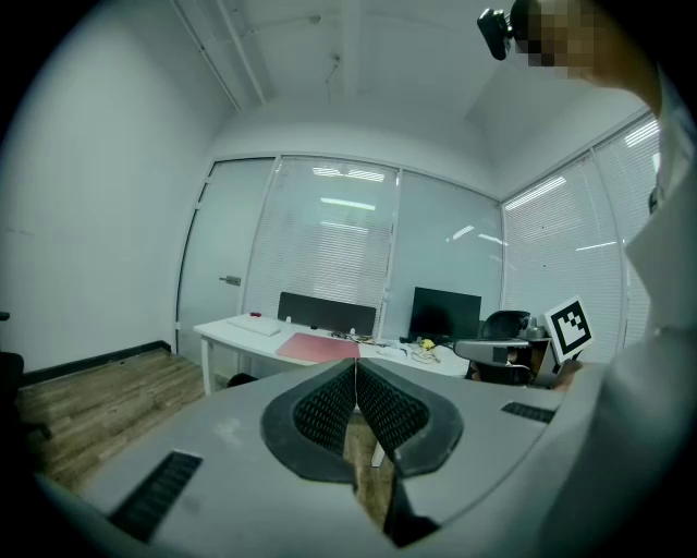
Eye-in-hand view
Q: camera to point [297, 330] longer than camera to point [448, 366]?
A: yes
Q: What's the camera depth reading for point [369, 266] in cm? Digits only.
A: 135.5
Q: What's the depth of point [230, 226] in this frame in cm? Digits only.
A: 133.2
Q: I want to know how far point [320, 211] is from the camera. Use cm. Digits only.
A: 137.0
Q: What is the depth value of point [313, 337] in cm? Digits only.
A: 106.1
